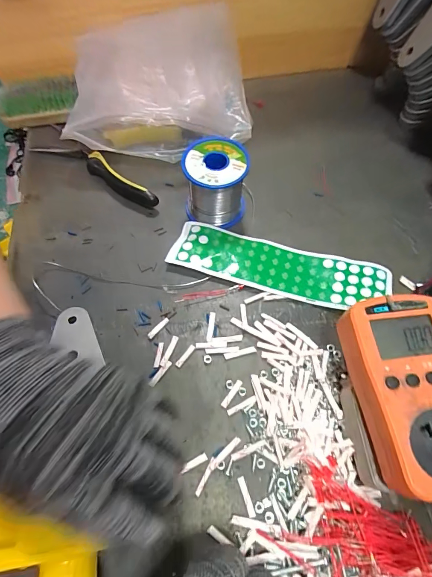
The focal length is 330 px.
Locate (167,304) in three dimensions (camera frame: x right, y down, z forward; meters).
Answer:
(-0.048, 0.017, 0.320)

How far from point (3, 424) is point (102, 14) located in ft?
1.534

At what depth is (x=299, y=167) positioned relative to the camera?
42.2cm

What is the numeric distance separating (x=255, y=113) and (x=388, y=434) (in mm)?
433

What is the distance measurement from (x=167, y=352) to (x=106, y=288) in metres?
0.097

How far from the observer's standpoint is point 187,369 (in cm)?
28.8

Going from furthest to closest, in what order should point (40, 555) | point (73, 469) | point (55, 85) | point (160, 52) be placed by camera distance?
1. point (55, 85)
2. point (160, 52)
3. point (40, 555)
4. point (73, 469)

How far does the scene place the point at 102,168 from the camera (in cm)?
39.7

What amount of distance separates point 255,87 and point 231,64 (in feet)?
0.453

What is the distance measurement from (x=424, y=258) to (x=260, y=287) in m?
0.179

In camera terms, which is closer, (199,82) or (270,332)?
(270,332)

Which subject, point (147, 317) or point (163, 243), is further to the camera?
point (163, 243)

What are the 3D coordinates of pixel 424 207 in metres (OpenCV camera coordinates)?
(0.235, -0.090, 0.384)

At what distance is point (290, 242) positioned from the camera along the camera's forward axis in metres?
0.361

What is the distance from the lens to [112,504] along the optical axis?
0.505 ft

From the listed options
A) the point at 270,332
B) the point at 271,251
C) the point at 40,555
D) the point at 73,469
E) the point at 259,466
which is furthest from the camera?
the point at 271,251

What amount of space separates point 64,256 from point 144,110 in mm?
177

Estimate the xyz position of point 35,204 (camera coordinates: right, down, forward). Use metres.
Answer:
(-0.213, -0.096, 0.391)

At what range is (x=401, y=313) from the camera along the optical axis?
9.24 inches

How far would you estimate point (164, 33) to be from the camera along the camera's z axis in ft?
1.332

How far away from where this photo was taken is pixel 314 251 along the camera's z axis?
1.162 feet

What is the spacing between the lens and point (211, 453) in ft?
0.831

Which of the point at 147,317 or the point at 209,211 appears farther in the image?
the point at 209,211
